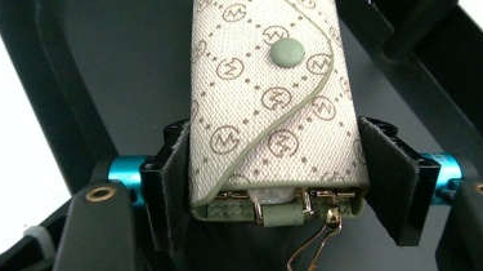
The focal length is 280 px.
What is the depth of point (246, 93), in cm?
8.3
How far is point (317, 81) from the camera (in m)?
0.084
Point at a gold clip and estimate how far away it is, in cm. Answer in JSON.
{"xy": [334, 221], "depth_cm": 8.4}
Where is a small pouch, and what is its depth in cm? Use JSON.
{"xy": [278, 169], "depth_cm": 7.6}
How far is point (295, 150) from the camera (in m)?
0.078
